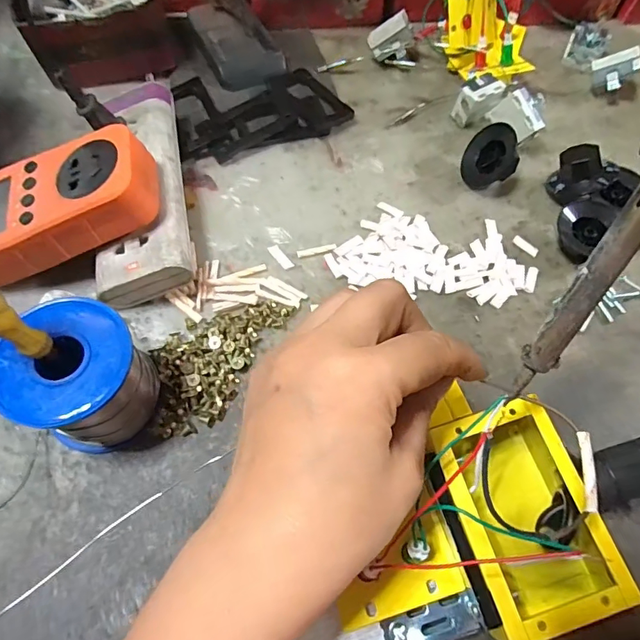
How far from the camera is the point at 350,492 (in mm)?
141

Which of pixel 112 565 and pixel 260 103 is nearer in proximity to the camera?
pixel 112 565

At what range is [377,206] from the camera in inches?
13.70

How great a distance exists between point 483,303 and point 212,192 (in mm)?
216

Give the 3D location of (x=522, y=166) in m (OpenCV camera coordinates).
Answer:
(0.168, -0.127, 0.376)

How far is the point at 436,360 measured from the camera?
0.536ft

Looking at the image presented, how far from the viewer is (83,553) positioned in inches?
9.20

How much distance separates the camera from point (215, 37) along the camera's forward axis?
0.413 m

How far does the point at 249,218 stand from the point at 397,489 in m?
0.244

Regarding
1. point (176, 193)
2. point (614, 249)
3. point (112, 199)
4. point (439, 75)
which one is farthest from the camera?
point (439, 75)

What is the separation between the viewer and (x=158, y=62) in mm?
393

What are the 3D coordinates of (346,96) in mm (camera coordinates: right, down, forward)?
(24, -199, 405)

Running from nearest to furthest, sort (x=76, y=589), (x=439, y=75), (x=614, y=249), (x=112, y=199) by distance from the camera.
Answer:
(x=614, y=249), (x=76, y=589), (x=112, y=199), (x=439, y=75)

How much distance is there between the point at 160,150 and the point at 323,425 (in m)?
0.252

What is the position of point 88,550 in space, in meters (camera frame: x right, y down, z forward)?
(-0.119, 0.119, 0.234)

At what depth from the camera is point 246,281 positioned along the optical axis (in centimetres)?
31.1

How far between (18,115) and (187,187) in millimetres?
163

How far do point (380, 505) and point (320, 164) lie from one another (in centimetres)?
29.0

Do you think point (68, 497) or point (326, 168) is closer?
point (68, 497)

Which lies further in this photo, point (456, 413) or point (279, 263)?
point (279, 263)

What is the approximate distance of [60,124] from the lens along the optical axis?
1.247ft

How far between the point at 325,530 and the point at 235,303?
0.619 feet

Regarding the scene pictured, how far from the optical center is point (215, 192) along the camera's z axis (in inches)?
13.76
